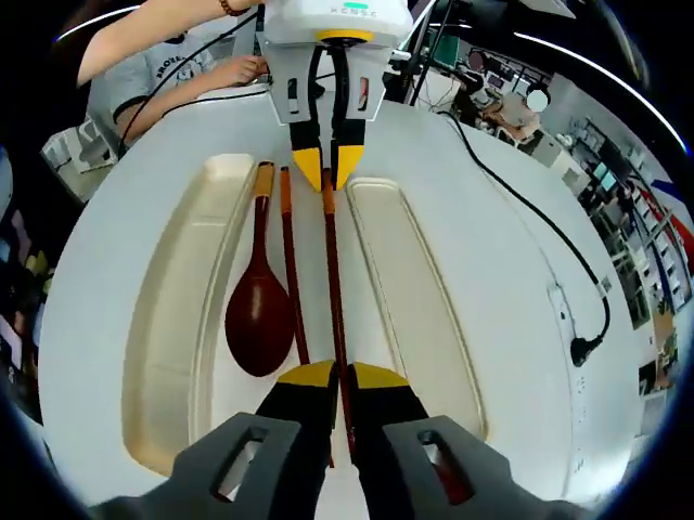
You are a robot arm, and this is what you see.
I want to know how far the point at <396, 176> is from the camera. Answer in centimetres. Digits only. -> 23.0
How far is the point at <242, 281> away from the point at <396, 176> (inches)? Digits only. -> 7.4
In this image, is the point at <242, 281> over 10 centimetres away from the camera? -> yes
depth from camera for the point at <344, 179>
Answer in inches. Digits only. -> 7.2
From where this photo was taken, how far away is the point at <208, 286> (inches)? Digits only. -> 5.1
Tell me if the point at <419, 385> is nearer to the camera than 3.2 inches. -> no
